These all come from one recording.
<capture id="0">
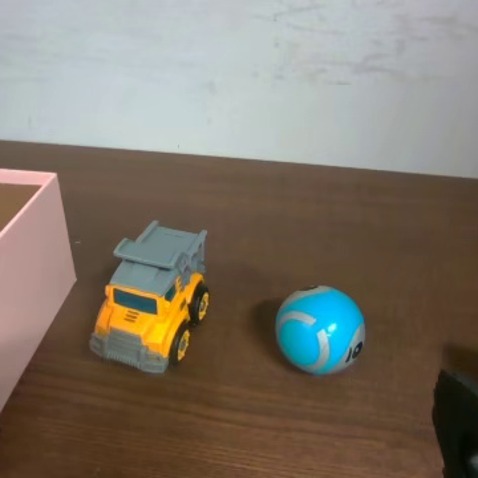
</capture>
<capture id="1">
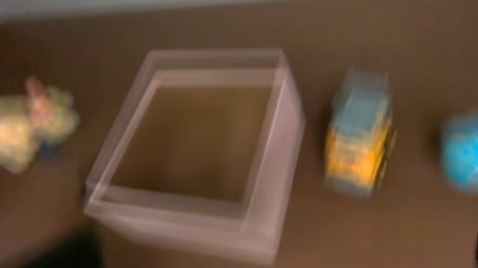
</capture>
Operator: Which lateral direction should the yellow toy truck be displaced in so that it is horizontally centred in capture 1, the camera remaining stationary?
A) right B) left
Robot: B
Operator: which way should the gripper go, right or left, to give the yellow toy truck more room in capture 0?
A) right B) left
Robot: A
